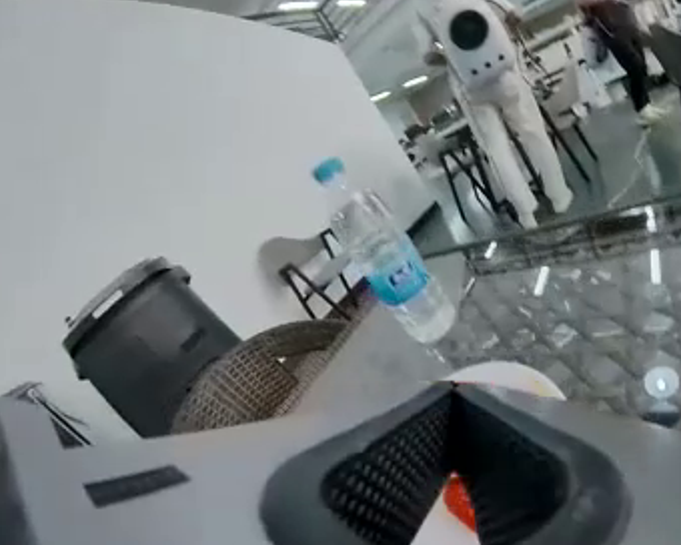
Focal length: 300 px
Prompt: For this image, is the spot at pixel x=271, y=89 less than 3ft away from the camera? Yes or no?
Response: no

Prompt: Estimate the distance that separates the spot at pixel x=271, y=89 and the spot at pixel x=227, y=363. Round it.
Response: That's roughly 7ft.

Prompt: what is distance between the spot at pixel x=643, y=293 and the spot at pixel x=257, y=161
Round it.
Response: That's roughly 7ft.

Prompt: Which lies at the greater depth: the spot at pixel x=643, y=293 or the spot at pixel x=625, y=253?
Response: The spot at pixel x=625, y=253.

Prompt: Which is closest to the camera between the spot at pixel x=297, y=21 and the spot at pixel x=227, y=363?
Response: The spot at pixel x=227, y=363, I think.

